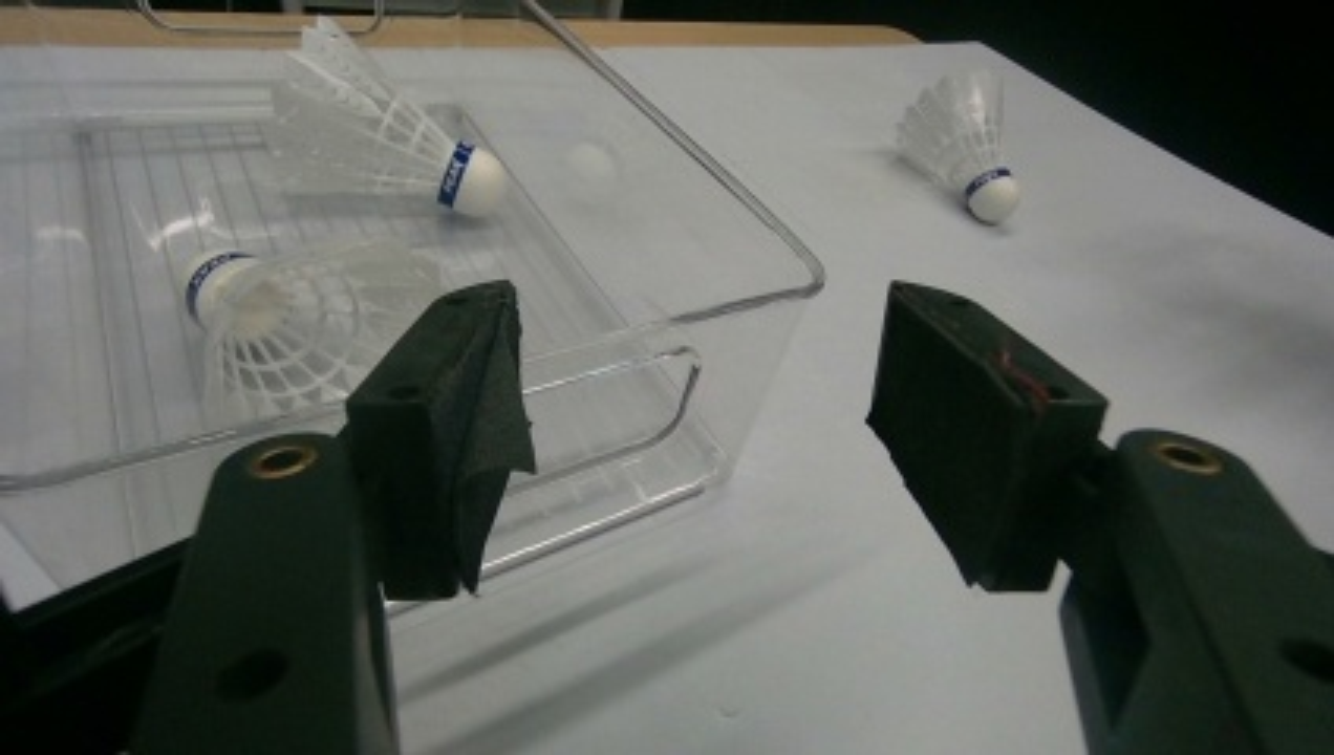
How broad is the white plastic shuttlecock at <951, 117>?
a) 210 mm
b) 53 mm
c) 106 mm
b
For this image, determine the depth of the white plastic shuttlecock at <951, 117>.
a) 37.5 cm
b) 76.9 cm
a
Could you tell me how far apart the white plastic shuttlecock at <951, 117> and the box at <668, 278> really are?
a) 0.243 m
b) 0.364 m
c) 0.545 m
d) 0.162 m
a
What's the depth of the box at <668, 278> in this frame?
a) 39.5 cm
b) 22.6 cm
b
